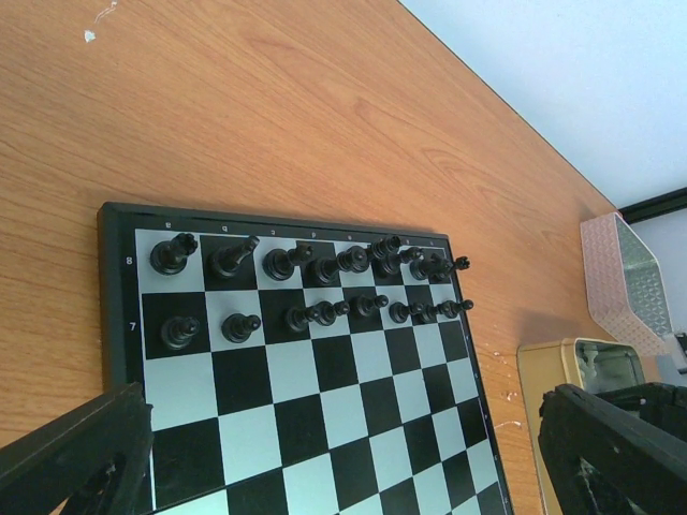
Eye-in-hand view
[INFO] additional distance the spot at (605, 311) beyond the spot at (243, 347): 33.8 centimetres.
[INFO] additional distance the spot at (571, 126) beyond the spot at (544, 347): 27.8 centimetres.
[INFO] additional distance the spot at (278, 24) beyond the spot at (383, 483): 8.7 centimetres.
